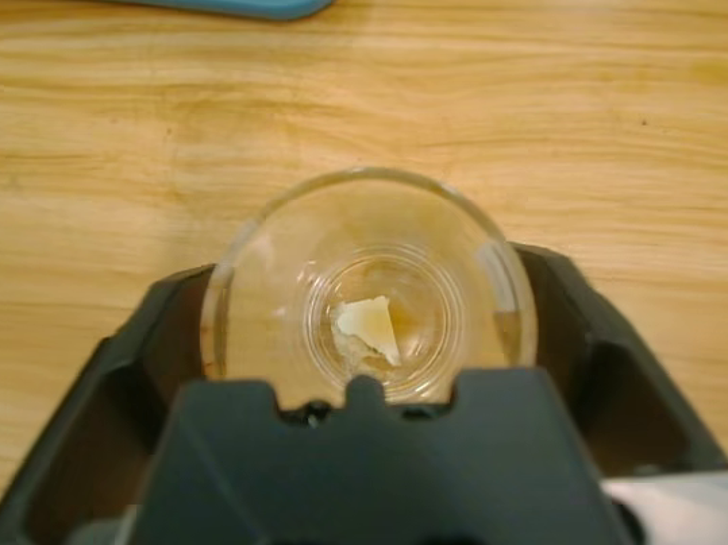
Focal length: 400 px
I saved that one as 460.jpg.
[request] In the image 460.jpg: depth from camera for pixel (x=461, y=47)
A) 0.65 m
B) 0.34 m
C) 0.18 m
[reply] C
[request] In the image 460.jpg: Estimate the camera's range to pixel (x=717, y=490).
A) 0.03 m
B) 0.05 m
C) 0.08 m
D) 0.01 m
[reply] B
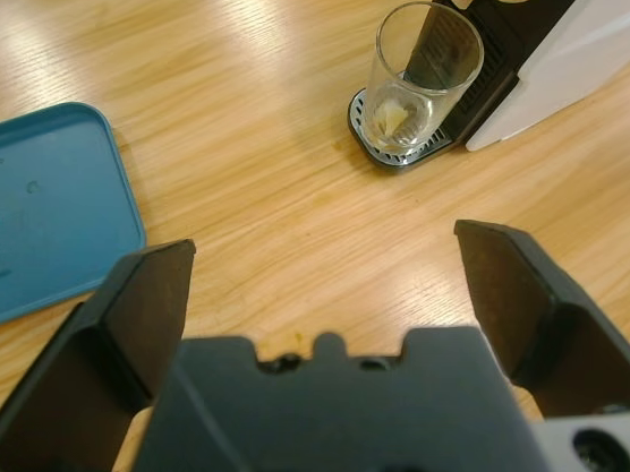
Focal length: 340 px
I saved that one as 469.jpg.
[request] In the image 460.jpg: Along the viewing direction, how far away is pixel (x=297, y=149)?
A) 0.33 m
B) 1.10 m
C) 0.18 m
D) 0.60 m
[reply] C
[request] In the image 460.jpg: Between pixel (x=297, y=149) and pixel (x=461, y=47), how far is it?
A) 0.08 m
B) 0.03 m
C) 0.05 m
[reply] A
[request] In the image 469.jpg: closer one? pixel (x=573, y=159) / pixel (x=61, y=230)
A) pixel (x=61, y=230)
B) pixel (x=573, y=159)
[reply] A
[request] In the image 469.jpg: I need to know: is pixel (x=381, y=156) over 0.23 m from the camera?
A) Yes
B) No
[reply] A
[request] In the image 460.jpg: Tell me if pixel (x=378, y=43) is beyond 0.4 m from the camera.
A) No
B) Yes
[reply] A
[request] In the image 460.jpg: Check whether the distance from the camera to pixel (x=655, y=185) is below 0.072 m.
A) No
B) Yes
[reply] A
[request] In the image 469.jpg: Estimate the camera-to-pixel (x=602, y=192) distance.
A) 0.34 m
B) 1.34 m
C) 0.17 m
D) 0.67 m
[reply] A
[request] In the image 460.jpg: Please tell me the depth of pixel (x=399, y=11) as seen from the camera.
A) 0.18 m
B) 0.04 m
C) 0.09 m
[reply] A
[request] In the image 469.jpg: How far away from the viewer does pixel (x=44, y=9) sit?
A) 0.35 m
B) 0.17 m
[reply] A
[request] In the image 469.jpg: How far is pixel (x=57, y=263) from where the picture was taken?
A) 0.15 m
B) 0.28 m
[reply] B
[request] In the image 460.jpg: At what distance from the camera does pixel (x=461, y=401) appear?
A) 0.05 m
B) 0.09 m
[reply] A
